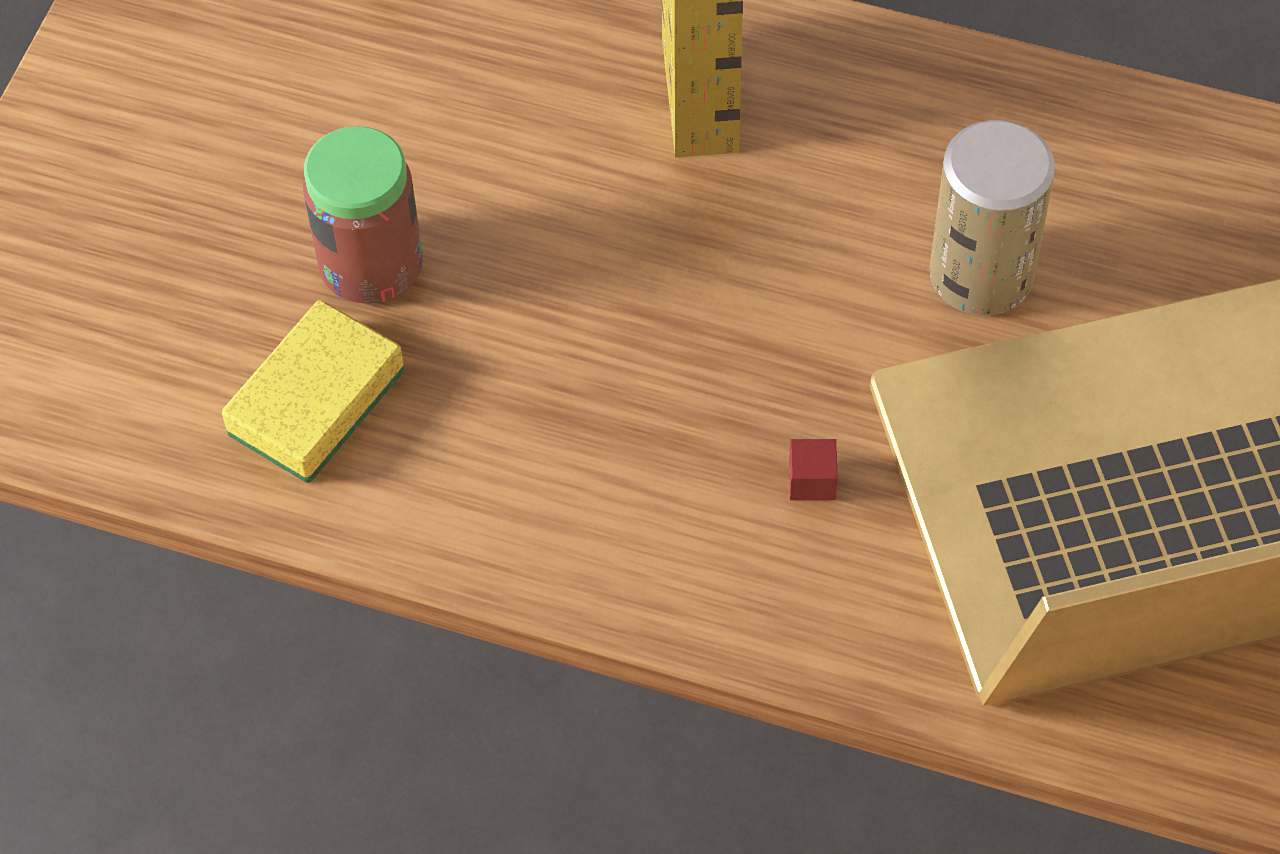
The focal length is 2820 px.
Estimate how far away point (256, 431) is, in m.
1.695
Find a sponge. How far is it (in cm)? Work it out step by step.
Location: (313, 391)
Edge pixels: (260, 454), (367, 326)
Apparent size = √((367 - 260)² + (454 - 326)²) = 167 px
True size ≈ 10.3 cm
Distance from the camera = focal length · true size / apparent size = 2820 · 10.3 / 167 = 173.9 cm
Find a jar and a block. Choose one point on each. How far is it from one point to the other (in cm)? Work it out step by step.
Jar: at (362, 214), depth ≈ 169.0 cm
Block: at (813, 469), depth ≈ 167.7 cm
Difference across the image ≈ 31.0 cm
Depth difference = 169.0 - 167.7 = 1.3 cm
Total distance = √(difference across the image² + depth difference²) = √(31.0² + 1.3²) = 31.0 cm
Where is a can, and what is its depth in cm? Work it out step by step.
Location: (991, 216)
Edge pixels: (937, 210), (1044, 225)
Apparent size = √((1044 - 937)² + (225 - 210)²) = 108 px
True size ≈ 6.5 cm
Distance from the camera = focal length · true size / apparent size = 2820 · 6.5 / 108 = 169.7 cm
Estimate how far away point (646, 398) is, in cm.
173.6
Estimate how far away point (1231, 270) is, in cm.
177.8
